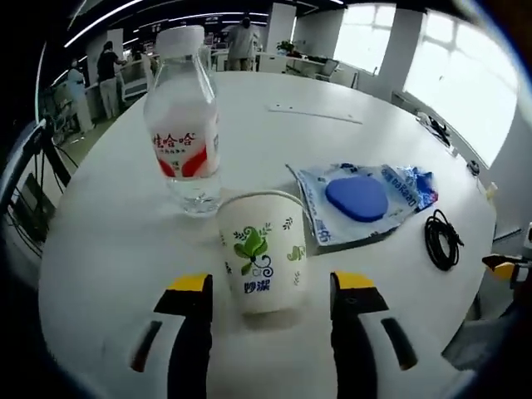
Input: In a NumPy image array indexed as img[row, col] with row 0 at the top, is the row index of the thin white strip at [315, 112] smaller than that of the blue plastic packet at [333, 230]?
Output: yes
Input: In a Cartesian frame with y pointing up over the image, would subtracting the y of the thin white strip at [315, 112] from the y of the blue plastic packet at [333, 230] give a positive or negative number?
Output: negative
